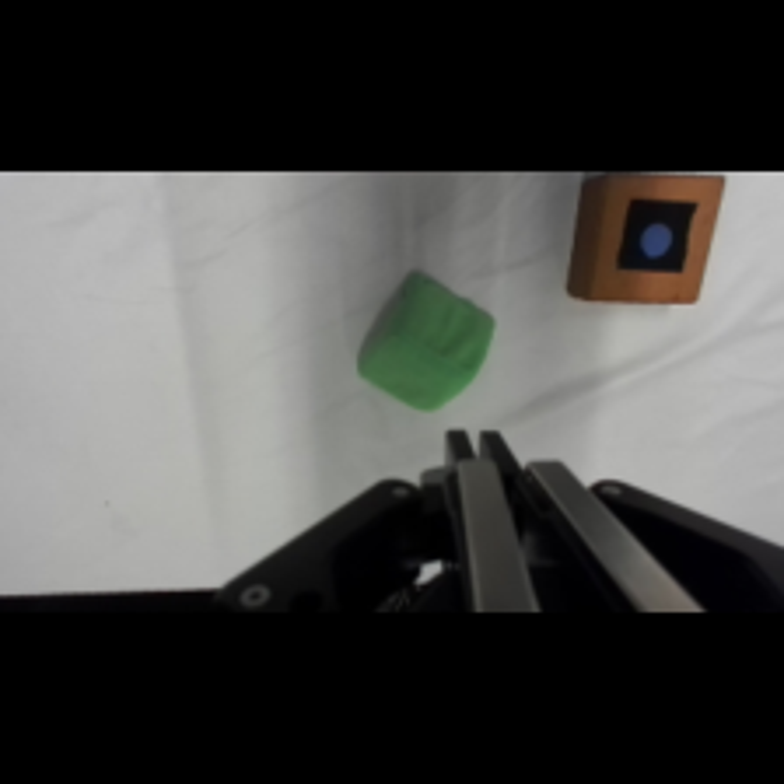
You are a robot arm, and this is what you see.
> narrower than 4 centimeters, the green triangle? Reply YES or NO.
NO.
